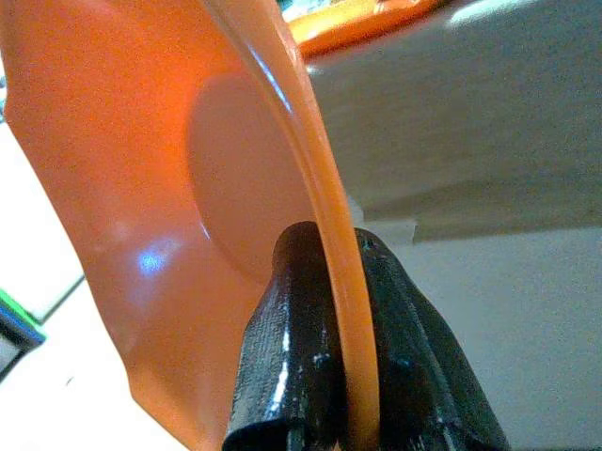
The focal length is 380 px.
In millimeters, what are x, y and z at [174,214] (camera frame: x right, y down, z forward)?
(-59, -2, 180)

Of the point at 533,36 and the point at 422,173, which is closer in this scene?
the point at 533,36

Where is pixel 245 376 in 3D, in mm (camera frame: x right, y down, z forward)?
(-8, 23, 57)

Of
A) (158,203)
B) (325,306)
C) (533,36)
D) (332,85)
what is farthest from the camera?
(332,85)

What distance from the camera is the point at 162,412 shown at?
0.18 meters

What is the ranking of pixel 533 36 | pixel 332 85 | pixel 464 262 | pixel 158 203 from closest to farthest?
pixel 158 203
pixel 533 36
pixel 332 85
pixel 464 262

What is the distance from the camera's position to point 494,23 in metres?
0.24

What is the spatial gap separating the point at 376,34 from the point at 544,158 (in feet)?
0.52

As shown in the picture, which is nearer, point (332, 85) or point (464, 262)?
point (332, 85)

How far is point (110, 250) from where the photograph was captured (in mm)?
191

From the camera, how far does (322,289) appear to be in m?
0.07

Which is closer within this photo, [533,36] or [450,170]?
[533,36]

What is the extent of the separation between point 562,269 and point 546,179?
0.362 ft

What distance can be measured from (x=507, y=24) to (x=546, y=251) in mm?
209

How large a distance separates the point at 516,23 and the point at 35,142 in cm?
28.2

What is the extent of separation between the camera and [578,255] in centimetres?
33.9

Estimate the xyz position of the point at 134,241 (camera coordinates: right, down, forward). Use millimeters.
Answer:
(-82, 11, 189)

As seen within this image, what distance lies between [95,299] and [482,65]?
28.1cm

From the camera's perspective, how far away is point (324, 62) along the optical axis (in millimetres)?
296

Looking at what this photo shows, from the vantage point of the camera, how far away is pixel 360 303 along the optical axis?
5.8 cm

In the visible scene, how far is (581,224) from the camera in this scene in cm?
31.6

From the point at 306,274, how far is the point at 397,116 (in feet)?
0.85

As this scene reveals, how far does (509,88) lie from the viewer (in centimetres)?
26.3
